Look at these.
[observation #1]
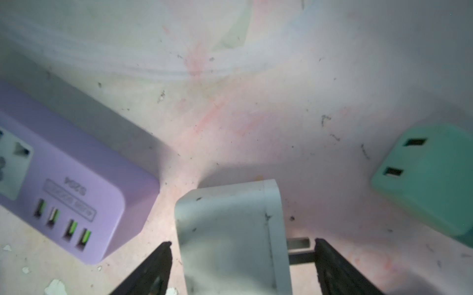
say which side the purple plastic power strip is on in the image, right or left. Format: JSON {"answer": "left"}
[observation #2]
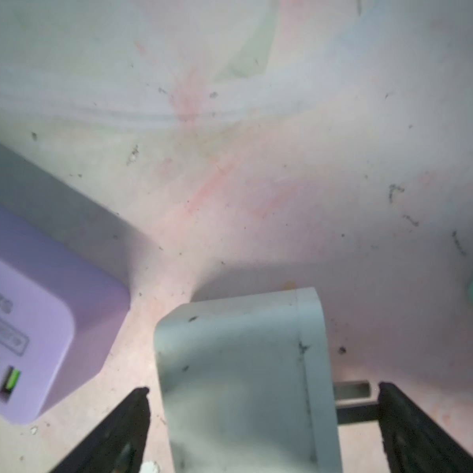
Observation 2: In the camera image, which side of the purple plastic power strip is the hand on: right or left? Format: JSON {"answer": "right"}
